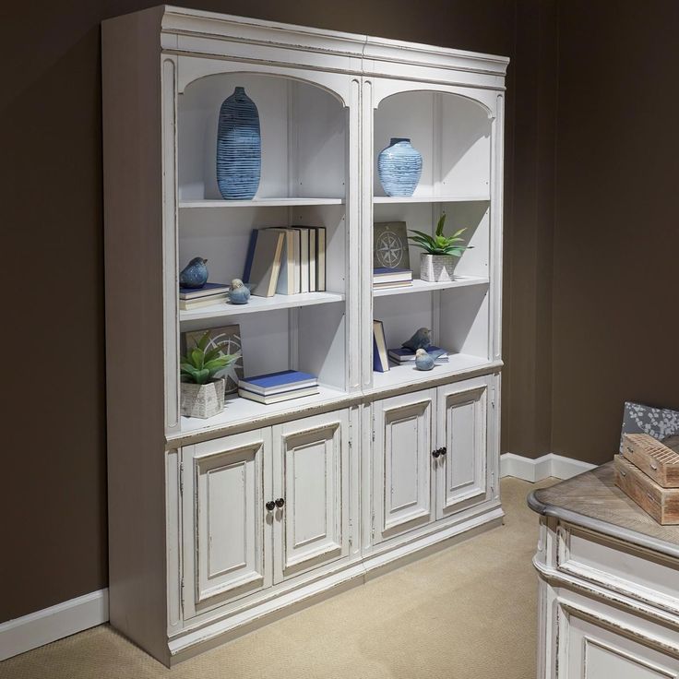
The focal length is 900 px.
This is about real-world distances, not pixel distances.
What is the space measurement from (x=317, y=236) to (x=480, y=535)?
1.50 m

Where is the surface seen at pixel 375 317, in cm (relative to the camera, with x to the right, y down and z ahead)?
(16, -9, 382)

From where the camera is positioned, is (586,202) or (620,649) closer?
(620,649)

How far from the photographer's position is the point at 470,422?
377 centimetres

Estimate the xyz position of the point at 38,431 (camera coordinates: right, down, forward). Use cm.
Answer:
(-95, 29, 284)

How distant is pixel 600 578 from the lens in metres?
1.99

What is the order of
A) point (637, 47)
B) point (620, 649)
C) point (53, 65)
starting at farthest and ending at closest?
point (637, 47) > point (53, 65) > point (620, 649)

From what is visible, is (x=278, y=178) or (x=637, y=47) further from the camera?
(x=637, y=47)

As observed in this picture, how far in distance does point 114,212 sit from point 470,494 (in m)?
1.91

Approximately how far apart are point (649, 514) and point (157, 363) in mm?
1469

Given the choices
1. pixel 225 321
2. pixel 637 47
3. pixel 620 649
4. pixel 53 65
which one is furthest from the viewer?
pixel 637 47

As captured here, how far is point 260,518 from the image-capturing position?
3014mm

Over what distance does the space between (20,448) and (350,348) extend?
116 centimetres

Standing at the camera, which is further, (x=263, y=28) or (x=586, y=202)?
(x=586, y=202)

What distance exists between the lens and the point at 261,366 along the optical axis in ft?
11.0

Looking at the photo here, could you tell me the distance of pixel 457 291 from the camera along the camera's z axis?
393 centimetres

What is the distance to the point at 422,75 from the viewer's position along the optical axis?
3357 millimetres

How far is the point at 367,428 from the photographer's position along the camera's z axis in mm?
3336

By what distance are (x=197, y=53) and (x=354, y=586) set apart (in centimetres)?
195

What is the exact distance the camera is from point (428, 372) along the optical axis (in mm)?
3621

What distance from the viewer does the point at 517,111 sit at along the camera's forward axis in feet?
14.1

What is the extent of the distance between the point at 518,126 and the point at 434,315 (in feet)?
3.47

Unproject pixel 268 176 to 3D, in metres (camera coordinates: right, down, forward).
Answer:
(-0.26, -0.60, 3.30)
